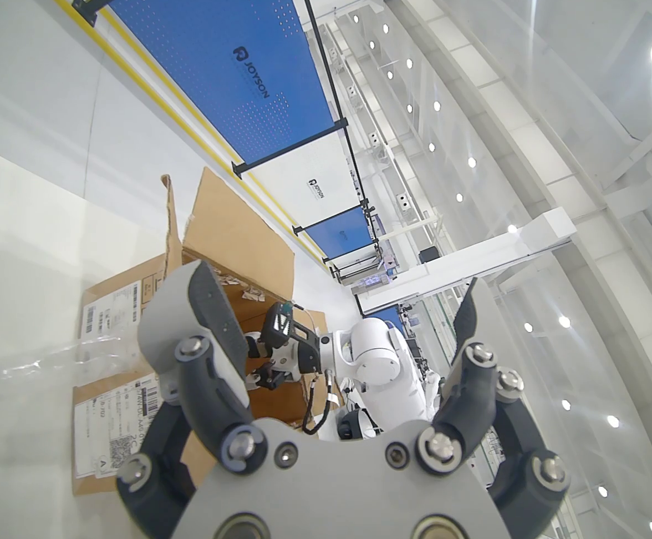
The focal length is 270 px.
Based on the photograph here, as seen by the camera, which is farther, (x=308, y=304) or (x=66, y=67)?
(x=308, y=304)

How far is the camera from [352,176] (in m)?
3.06

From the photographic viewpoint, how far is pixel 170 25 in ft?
4.97

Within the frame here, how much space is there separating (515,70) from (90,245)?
7.09 metres

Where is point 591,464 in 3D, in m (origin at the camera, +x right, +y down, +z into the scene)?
(5.329, 3.961, 4.496)

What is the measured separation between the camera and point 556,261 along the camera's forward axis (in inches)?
188.97

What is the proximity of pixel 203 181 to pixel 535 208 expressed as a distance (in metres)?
6.35

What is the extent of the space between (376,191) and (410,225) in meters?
1.30

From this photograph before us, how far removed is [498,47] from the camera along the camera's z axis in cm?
485.7

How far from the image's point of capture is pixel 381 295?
19.047 feet

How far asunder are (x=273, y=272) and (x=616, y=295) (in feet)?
18.37

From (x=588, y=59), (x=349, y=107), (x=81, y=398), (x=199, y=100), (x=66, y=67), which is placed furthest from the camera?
(x=349, y=107)

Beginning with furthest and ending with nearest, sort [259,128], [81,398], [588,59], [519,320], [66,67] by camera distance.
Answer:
1. [519,320]
2. [588,59]
3. [259,128]
4. [66,67]
5. [81,398]

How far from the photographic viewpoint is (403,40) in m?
6.74

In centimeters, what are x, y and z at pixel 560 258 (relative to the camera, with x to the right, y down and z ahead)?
(455.5, -21.4, 474.2)

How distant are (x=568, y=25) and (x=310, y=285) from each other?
5722 mm

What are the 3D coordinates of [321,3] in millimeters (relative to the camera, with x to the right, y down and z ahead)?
(-151, -6937, 6514)

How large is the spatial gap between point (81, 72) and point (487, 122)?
6.56 m

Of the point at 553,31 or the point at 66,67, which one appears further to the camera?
the point at 553,31

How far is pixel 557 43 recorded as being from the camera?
372.9 cm

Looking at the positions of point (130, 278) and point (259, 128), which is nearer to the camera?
point (130, 278)

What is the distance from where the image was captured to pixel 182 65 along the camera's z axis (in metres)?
1.73

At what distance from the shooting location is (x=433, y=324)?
6603mm
